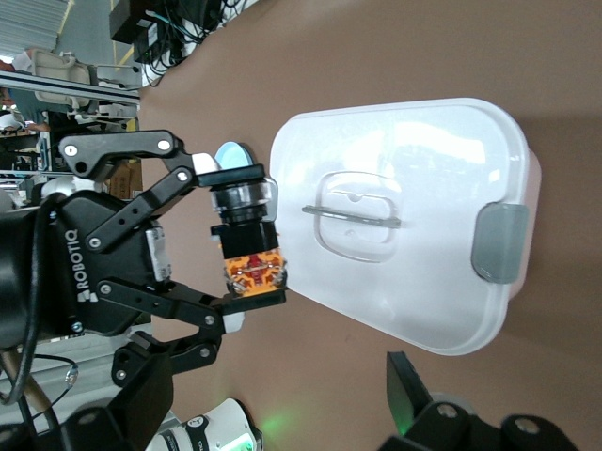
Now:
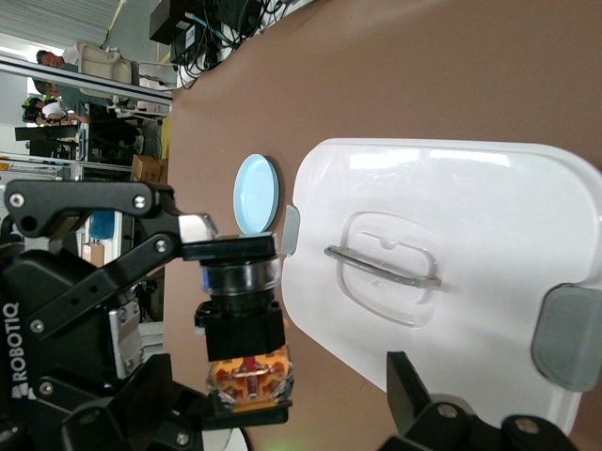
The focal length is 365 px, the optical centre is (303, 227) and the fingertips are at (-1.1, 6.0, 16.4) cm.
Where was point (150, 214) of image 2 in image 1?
[171, 154]
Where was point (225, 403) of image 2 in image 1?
[239, 290]
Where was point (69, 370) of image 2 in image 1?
[119, 277]
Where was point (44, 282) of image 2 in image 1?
[95, 211]
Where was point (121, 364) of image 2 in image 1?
[158, 269]
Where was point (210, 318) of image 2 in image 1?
[222, 227]
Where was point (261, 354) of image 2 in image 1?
[262, 251]
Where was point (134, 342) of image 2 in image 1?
[164, 258]
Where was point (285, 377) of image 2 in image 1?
[281, 269]
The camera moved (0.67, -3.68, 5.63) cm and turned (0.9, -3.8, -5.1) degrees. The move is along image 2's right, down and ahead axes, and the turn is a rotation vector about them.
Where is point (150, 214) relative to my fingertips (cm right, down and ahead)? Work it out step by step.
Match in image 1: (171, 154)
Lens distortion: small
Corrected for the turn = (171, 154) rotated by (-0.9, 3.8, 5.1) degrees = (205, 151)
Shift in y = 151 - 214 = -63 px
Pixels from centre = 151 - 227 = -76 px
Depth = (focal length * move down - pixels from centre * move ahead) / shift = (365 * (-3.68) - (-76) * 5.63) / (-63) = (-1343.2 - (-427.88)) / (-63) = -915.32 / (-63) = 14.5 cm
Right of the camera = (x - centre x) * depth / focal length = (150 - 303) * 14.5 / 365 = -6.1 cm
Down from the camera = (y - centre y) * depth / focal length = (214 - 227) * 14.5 / 365 = -0.5 cm
Offset = (right, down, depth) - fingertips = (-6.1, -0.5, 14.5) - (-1.1, 6.0, 16.4) = (-5.0, -6.5, -1.9) cm
Between the fingers? no
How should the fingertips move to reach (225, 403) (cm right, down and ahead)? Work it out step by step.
Match in image 1: (239, 290)
Lens distortion: small
Corrected for the turn = (239, 290) rotated by (-0.9, 3.8, 5.1) degrees = (258, 290)
Shift in y = 290 - 403 = -113 px
Pixels from centre = 290 - 227 = 63 px
Depth = (focal length * move down - pixels from centre * move ahead) / shift = (365 * (-3.68) - 63 * 5.63) / (-113) = (-1343.2 - 354.69) / (-113) = -1697.89 / (-113) = 15.0 cm
Right of the camera = (x - centre x) * depth / focal length = (225 - 303) * 15.0 / 365 = -3.2 cm
Down from the camera = (y - centre y) * depth / focal length = (403 - 227) * 15.0 / 365 = 7.2 cm
Offset = (right, down, depth) - fingertips = (-3.2, 7.2, 15.0) - (-1.1, 6.0, 16.4) = (-2.1, 1.2, -1.4) cm
Between the fingers? maybe
